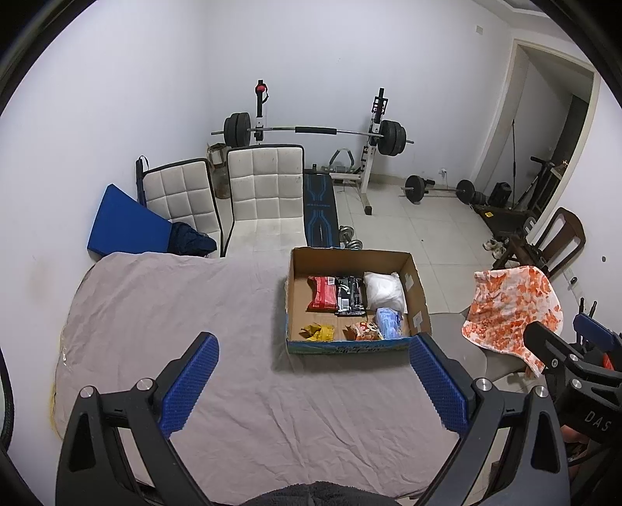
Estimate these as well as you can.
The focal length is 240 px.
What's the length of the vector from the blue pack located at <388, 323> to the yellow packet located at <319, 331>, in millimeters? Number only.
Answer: 172
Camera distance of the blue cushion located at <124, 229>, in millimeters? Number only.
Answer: 801
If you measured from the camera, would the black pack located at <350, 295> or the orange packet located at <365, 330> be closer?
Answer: orange packet
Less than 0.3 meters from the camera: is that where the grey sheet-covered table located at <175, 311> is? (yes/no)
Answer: no
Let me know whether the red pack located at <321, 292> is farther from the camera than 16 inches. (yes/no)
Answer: yes
